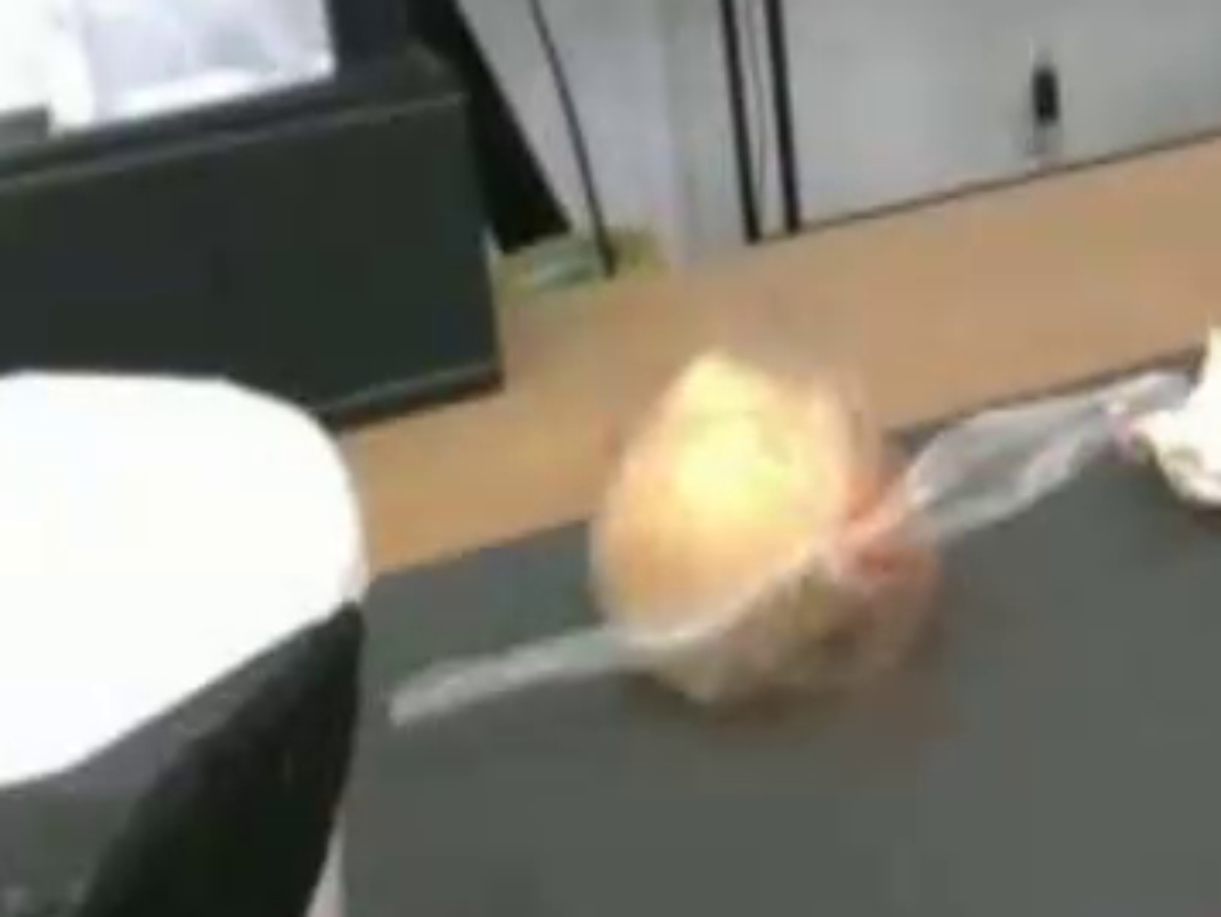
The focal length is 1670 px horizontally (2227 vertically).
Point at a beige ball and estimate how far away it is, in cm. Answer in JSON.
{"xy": [754, 467], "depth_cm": 41.9}
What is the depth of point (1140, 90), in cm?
340.6
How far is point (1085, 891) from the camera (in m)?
0.348
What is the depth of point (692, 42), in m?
2.915
